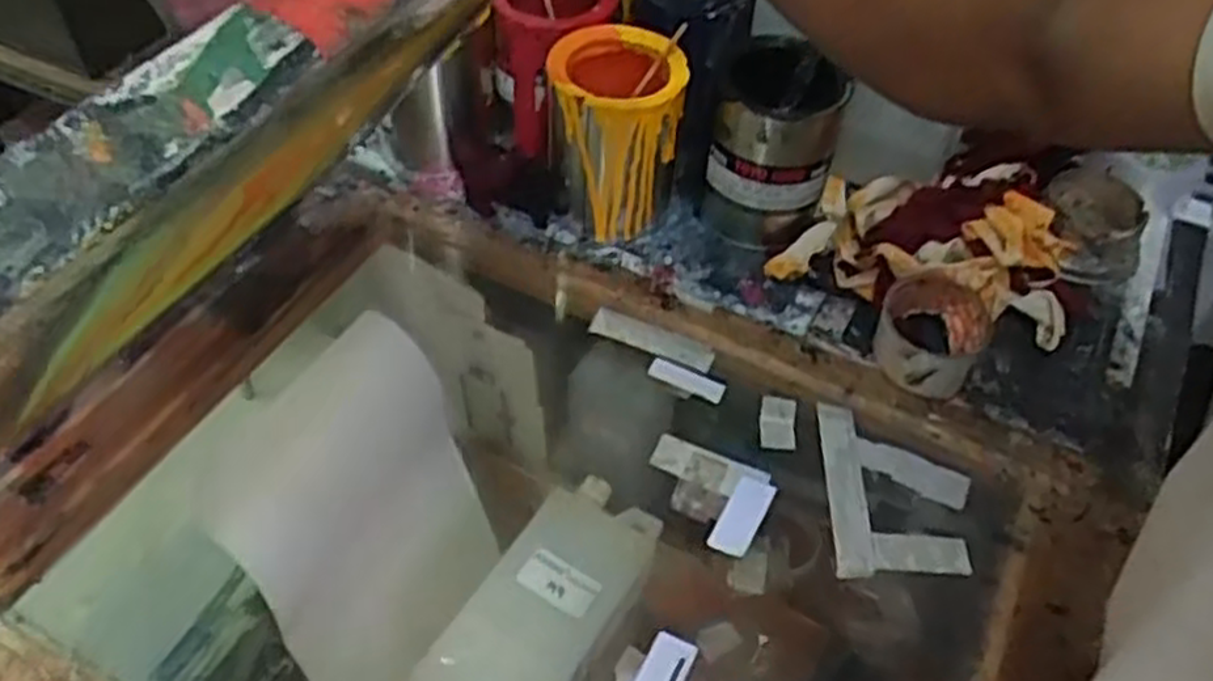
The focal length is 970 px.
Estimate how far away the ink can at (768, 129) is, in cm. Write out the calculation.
Endpoints: (801, 38), (738, 246)
Real size: about 18.5 cm
Apparent size = sqrt((801 - 738)^2 + (246 - 38)^2) = 217 px
Depth = focal length * real size / apparent size = 970 * 18.5 / 217 = 82.7 cm
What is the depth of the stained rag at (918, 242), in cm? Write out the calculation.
Endpoints: (770, 257), (1069, 255)
Real size: about 25.8 cm
Apparent size = sqrt((1069 - 770)^2 + (257 - 255)^2) = 299 px
Depth = focal length * real size / apparent size = 970 * 25.8 / 299 = 83.7 cm
